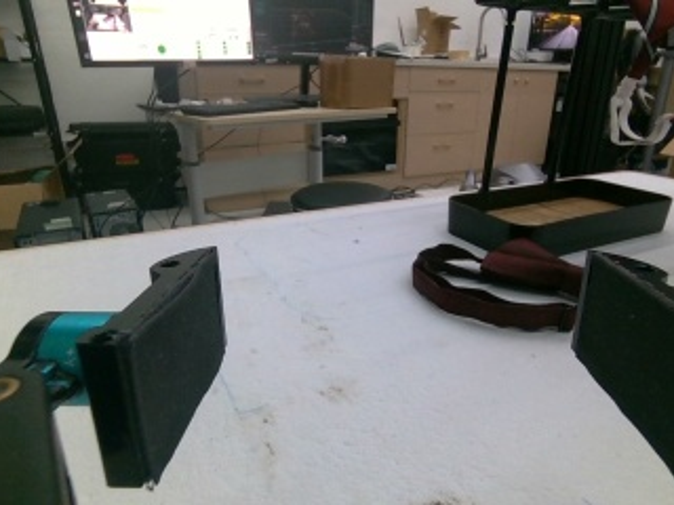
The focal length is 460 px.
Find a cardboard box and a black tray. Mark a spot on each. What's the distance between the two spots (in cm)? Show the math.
Cardboard box: at (354, 78), depth ≈ 161.1 cm
Black tray: at (635, 217), depth ≈ 39.4 cm
Offset in the image plane ≈ 63.1 cm
Depth offset = 161.1 - 39.4 = 121.7 cm
Total distance = √(offset in the image plane² + depth offset²) = √(63.1² + 121.7²) = 137.1 cm
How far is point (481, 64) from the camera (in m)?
2.94
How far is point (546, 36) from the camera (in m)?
3.20
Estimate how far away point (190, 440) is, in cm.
17.9
